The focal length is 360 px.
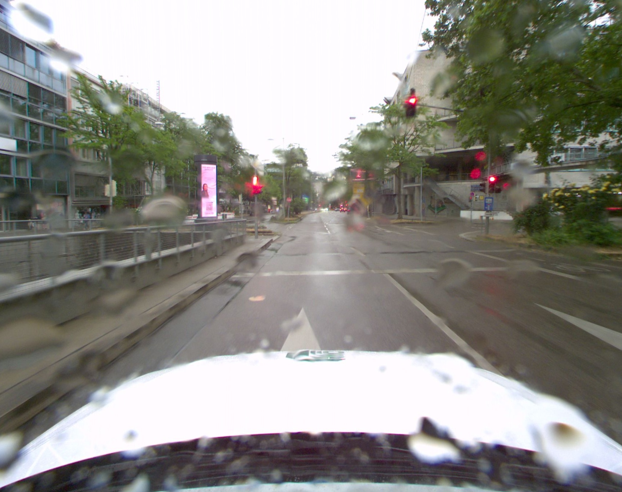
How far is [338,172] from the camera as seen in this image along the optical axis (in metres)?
53.7

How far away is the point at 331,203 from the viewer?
47625 millimetres

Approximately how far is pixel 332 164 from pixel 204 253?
127 feet

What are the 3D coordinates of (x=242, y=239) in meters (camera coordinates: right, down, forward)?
(-2.98, -0.31, 15.46)

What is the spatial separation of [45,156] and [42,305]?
3431 centimetres

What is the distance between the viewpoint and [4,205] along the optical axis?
27.8 metres

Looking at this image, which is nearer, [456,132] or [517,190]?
[456,132]

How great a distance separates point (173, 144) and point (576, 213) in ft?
128

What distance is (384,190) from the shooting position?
3115 inches

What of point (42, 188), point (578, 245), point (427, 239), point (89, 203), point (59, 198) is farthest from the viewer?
point (89, 203)

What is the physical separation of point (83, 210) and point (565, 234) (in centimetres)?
4216

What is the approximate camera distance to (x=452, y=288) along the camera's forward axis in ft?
22.8

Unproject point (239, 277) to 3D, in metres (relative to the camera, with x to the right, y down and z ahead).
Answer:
(-1.75, 0.73, 8.81)

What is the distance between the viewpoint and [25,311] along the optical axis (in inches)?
161

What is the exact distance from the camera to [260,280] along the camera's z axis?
26.6 feet

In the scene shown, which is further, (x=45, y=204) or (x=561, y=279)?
(x=45, y=204)

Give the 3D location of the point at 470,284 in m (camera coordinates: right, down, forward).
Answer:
(3.20, 0.74, 7.24)

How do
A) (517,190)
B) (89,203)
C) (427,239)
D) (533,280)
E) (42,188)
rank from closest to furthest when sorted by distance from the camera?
1. (533,280)
2. (427,239)
3. (42,188)
4. (89,203)
5. (517,190)

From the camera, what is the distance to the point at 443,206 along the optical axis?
4815 cm

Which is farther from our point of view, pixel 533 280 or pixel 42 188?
pixel 42 188

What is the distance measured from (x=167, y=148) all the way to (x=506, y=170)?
35.5m

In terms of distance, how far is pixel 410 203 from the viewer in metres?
58.1

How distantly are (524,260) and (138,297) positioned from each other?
32.3 feet
